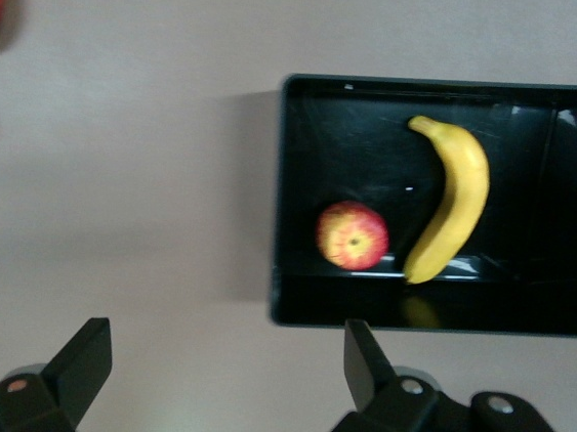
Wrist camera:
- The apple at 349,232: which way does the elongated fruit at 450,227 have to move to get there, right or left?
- left
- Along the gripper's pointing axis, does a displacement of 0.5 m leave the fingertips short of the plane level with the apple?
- no
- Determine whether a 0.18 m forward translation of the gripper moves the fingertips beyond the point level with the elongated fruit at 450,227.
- no
